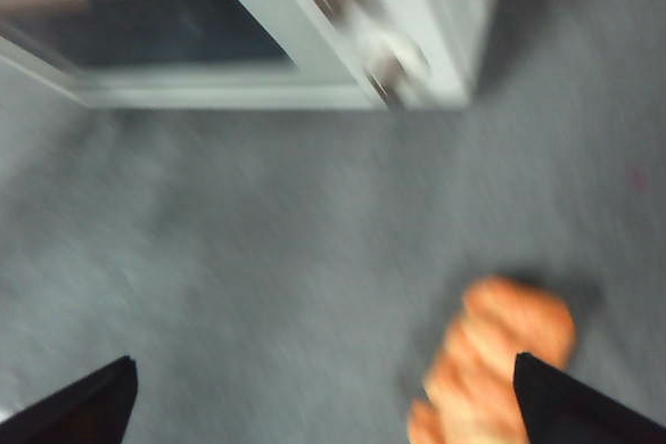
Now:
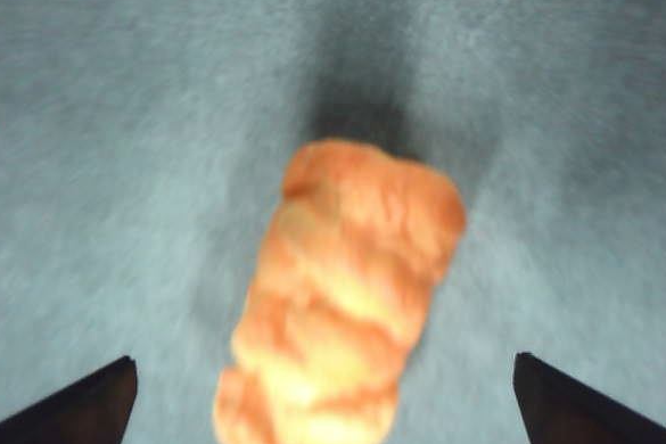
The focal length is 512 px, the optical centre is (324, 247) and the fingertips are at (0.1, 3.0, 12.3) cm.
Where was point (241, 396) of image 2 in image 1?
[425, 422]
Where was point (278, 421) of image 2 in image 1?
[448, 438]
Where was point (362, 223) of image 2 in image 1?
[510, 322]
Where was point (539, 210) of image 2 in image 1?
[630, 336]
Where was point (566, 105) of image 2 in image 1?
[642, 277]
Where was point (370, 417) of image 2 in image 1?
[510, 443]
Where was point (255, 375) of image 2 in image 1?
[436, 409]
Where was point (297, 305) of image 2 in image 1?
[469, 365]
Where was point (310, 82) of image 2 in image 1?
[488, 260]
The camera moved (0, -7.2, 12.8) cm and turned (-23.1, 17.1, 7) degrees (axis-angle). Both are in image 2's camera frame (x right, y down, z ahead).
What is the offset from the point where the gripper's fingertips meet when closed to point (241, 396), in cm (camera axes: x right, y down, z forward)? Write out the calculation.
Match in image 1: (425, 422)
Lens distortion: small
With the camera's turn undone = (425, 422) rotated by (23.1, -17.1, -7) degrees = (275, 204)
Shift in y = 204 - 396 = -192 px
Pixels from centre = 204 - 247 = -43 px
Depth = (focal length * move down - pixels from centre * move ahead) / shift = (512 * (-7.2) - (-43) * 12.8) / (-192) = (-3686.4 - (-550.4)) / (-192) = -3136 / (-192) = 16.3 cm
Right of the camera = (x - centre x) * depth / focal length = (241 - 324) * 16.3 / 512 = -2.6 cm
Down from the camera = (y - centre y) * depth / focal length = (396 - 247) * 16.3 / 512 = 4.7 cm
Offset = (right, down, depth) - fingertips = (-2.6, 4.7, 16.3) - (0.1, 3.0, 12.3) = (-2.7, 1.7, 4.0) cm
Between the fingers? no
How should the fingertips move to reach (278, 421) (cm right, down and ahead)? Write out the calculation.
Match in image 1: (448, 438)
Lens distortion: small
With the camera's turn undone = (448, 438) rotated by (23.1, -17.1, -7) degrees = (297, 214)
Shift in y = 214 - 421 = -207 px
Pixels from centre = 214 - 247 = -33 px
Depth = (focal length * move down - pixels from centre * move ahead) / shift = (512 * (-7.2) - (-33) * 12.8) / (-207) = (-3686.4 - (-422.4)) / (-207) = -3264 / (-207) = 15.8 cm
Right of the camera = (x - centre x) * depth / focal length = (278 - 324) * 15.8 / 512 = -1.4 cm
Down from the camera = (y - centre y) * depth / focal length = (421 - 247) * 15.8 / 512 = 5.4 cm
Offset = (right, down, depth) - fingertips = (-1.4, 5.4, 15.8) - (0.1, 3.0, 12.3) = (-1.5, 2.4, 3.5) cm
Between the fingers? no
